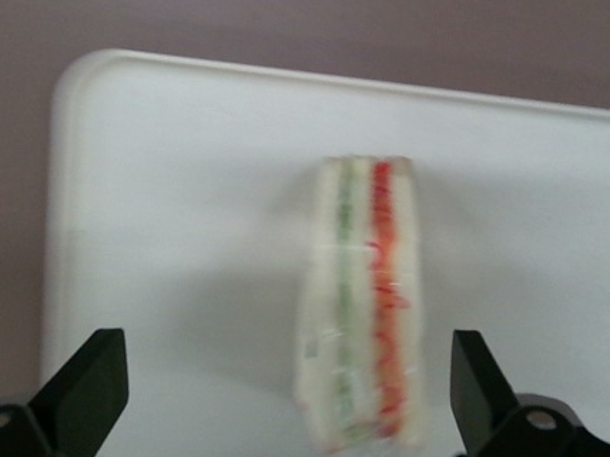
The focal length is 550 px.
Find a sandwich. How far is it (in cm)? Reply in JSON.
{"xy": [359, 302], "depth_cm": 26.8}
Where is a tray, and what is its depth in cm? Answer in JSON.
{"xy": [160, 184], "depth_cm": 30.8}
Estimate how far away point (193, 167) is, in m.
0.31
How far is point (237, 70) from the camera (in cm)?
29.9
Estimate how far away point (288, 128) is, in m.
0.30
